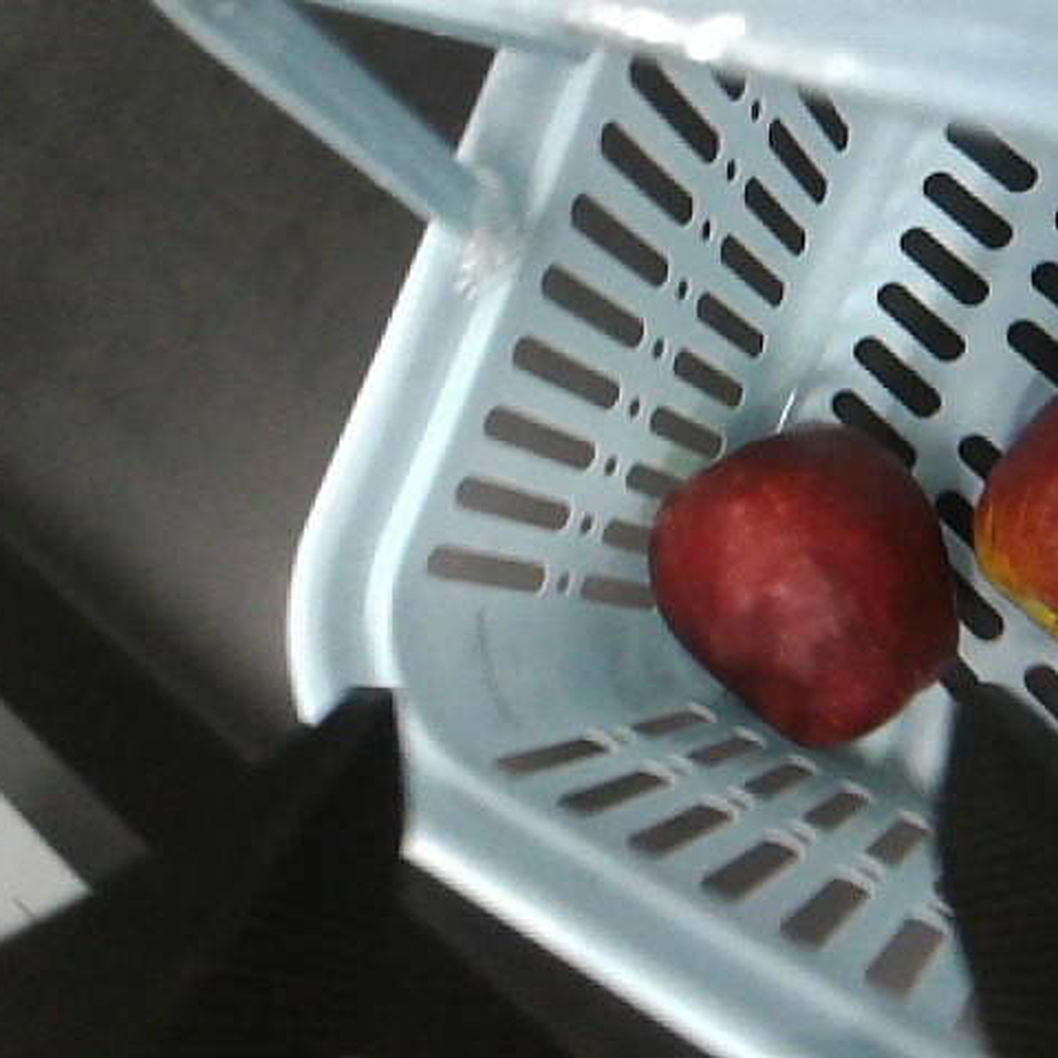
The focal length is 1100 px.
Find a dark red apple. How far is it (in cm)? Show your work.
Location: (799, 563)
Opposite edges: (722, 460), (905, 703)
Size in the image = √((905 - 722)² + (703 - 460)²) = 304 px
Actual size ≈ 7.5 cm
Depth = focal length × actual size / size in the image = 1100 × 7.5 / 304 = 27.1 cm
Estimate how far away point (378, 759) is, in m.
0.106
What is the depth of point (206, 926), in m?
0.073
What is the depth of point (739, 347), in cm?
29.8
